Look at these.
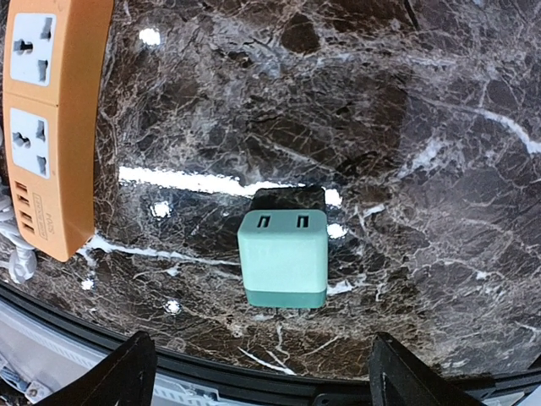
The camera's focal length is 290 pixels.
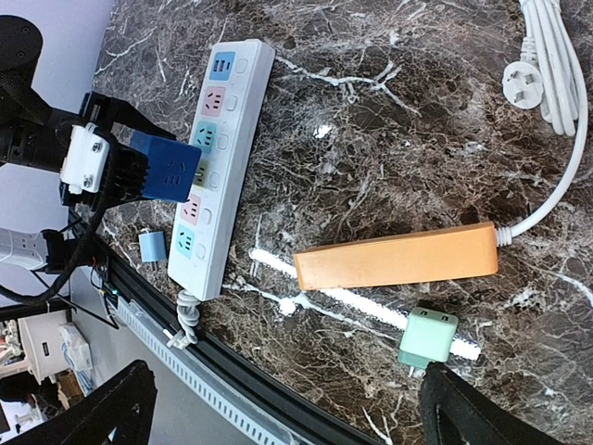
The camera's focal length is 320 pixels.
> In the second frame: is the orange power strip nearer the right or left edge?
Right
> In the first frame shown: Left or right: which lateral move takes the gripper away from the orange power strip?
Right
